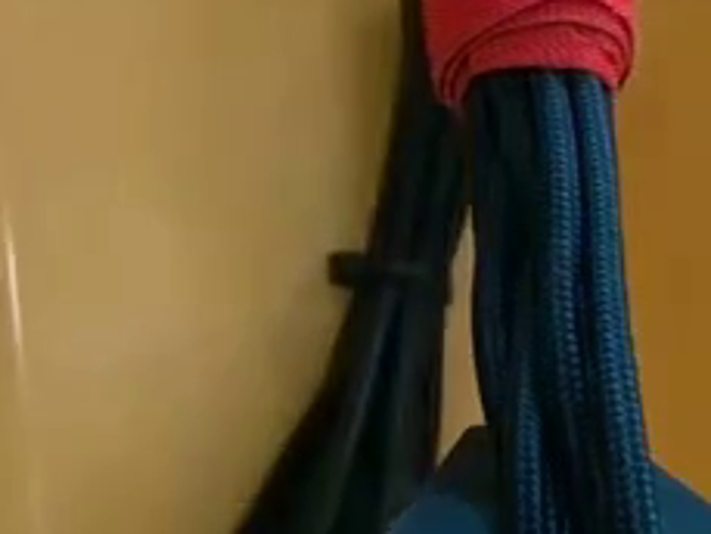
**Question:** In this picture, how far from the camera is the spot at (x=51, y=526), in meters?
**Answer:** Roughly 0.169 meters.

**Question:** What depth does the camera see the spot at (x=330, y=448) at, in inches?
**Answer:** I'd estimate 6.9 inches.

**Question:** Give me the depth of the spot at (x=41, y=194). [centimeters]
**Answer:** Estimated at 18.3 centimeters.

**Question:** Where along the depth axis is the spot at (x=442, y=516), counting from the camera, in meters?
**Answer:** Approximately 0.082 meters.

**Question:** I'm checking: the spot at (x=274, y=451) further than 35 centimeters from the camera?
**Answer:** No

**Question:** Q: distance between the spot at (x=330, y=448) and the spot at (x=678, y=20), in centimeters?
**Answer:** 10.3 centimeters

